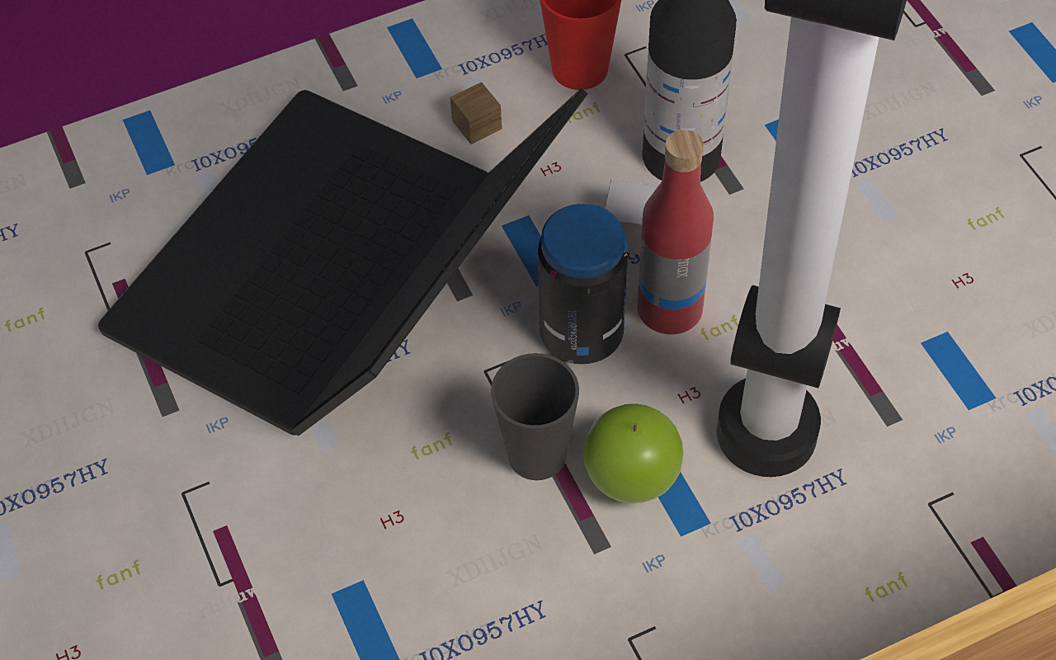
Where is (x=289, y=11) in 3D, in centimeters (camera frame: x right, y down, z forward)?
(-39.2, -52.4, 281.5)

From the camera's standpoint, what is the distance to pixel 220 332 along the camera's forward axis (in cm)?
153.8

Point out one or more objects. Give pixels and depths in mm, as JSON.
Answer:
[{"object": "bottle", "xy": [676, 241], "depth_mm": 1426}, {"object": "cup", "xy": [535, 403], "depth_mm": 1455}]

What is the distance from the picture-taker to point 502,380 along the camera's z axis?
1407mm

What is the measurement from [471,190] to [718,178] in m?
0.238

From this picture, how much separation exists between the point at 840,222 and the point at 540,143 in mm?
342

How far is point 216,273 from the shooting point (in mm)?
1574

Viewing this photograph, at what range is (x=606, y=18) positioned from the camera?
161.7 cm

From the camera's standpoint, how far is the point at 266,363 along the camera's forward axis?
1.518m

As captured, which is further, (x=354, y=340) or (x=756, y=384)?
(x=354, y=340)

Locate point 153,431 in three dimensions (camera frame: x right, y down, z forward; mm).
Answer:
(-328, 88, 1496)

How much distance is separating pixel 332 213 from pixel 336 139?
0.297 feet

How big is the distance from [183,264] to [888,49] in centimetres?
73.3

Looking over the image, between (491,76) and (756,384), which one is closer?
(756,384)

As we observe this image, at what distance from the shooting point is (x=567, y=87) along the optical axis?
170.6 cm

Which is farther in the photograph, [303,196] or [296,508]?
[303,196]

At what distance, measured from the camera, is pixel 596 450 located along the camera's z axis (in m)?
1.405

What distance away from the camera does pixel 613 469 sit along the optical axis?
1.395m
